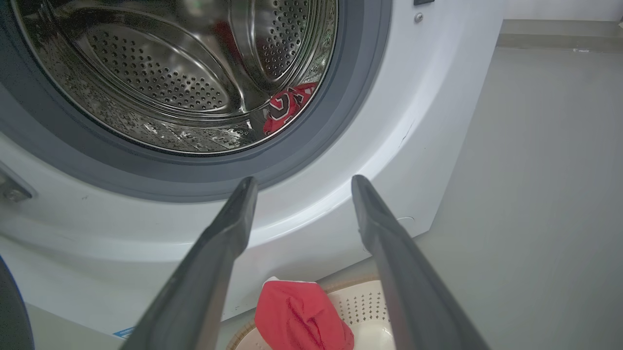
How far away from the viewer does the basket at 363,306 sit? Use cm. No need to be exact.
40 cm
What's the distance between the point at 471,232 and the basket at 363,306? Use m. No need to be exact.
0.32 m
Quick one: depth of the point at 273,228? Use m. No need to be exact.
0.34 m
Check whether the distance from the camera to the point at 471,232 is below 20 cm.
no
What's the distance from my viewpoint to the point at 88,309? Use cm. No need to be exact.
31 cm
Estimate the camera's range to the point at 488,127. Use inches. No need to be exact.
30 in
